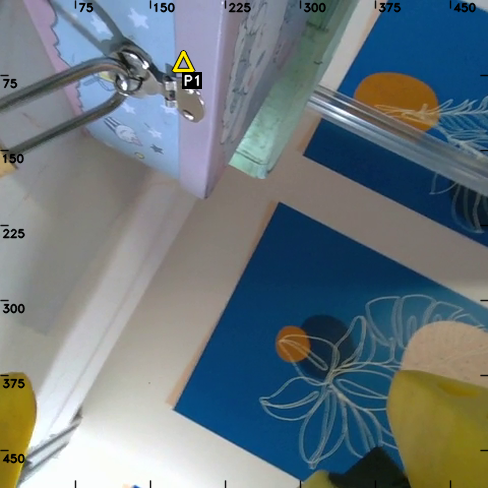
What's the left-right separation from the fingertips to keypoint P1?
0.8 cm left
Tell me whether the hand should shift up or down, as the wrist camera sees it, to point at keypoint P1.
up
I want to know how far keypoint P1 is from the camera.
~11.7 cm
